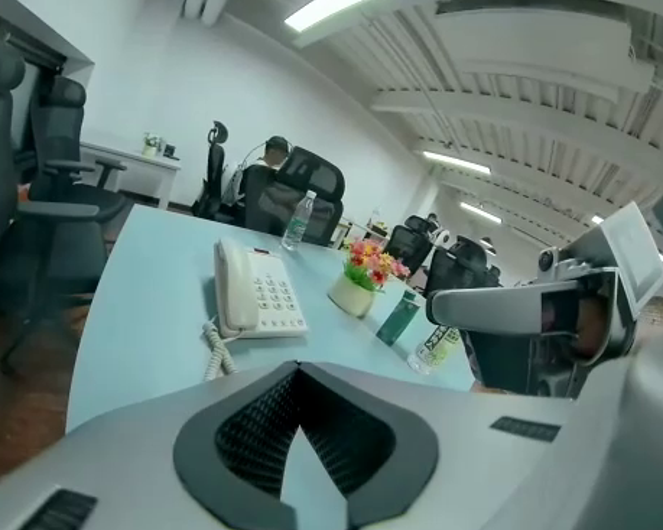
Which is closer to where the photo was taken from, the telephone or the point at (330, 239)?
the telephone

